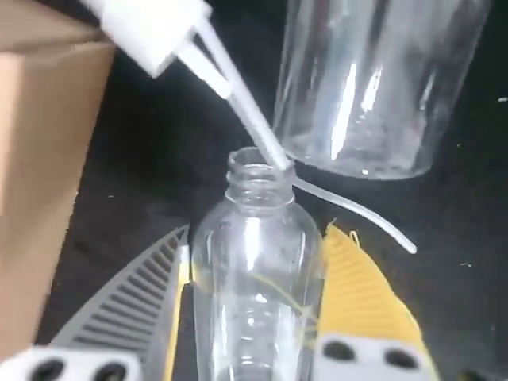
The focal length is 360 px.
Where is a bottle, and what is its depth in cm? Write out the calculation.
Position in the image: (258, 265)
Edges: (192, 264), (321, 264)
Apparent size = 321 - 192 = 129 px
Physical size ≈ 4.4 cm
Distance = focal length · physical size / apparent size = 360 · 4.4 / 129 = 12.3 cm
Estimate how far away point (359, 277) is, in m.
0.107
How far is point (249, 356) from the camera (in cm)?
12.3
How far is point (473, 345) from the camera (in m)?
0.184
